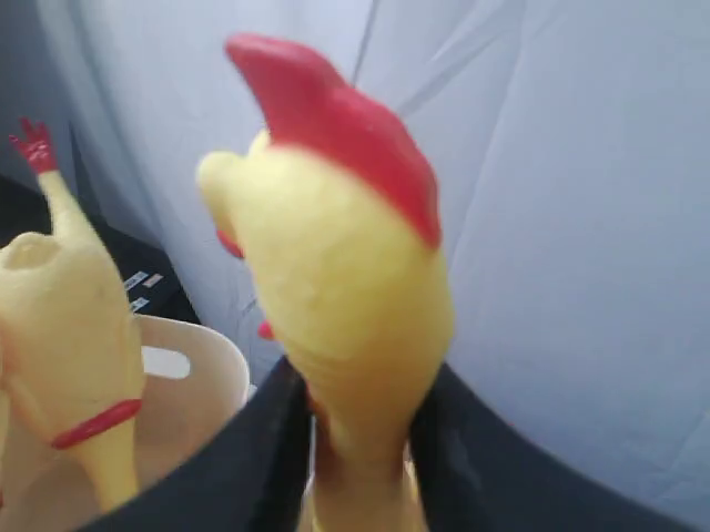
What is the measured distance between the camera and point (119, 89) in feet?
2.254

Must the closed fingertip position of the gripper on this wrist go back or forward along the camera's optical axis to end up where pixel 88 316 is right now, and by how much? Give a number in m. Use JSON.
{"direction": "forward", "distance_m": 0.201}

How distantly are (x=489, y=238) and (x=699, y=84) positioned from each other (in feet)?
0.639

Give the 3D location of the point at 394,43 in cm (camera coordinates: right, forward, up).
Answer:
(3.4, 45.9, 16.7)

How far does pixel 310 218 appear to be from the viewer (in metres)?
0.077

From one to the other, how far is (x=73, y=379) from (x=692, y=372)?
0.472 m

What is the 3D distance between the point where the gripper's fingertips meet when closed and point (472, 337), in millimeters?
454

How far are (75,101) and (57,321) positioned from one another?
2.183ft

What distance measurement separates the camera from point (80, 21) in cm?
72.3

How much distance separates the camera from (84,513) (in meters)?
0.404

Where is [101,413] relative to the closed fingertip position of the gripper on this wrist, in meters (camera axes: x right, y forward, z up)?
(-0.150, 0.204, -0.067)

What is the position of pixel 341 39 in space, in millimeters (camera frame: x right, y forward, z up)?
(-11, 480, 178)

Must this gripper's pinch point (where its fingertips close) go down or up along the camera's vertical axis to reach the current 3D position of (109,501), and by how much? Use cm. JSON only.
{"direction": "down", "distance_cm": 12.2}

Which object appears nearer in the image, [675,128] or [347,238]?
[347,238]

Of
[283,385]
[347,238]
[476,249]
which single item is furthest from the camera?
[476,249]

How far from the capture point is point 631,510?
0.199ft

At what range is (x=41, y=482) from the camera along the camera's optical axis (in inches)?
16.50

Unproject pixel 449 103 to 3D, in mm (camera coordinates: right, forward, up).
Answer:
(81, 459, 117)

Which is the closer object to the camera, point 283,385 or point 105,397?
point 283,385

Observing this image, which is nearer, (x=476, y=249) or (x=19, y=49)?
(x=476, y=249)

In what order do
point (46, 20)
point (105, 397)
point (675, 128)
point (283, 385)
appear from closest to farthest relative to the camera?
point (283, 385)
point (105, 397)
point (675, 128)
point (46, 20)

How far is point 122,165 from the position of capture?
0.875m

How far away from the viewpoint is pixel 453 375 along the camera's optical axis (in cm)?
10.1

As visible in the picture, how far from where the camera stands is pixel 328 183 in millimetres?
77

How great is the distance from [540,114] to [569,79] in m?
0.033

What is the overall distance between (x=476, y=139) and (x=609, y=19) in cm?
12.7

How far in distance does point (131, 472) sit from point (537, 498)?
33.4 cm
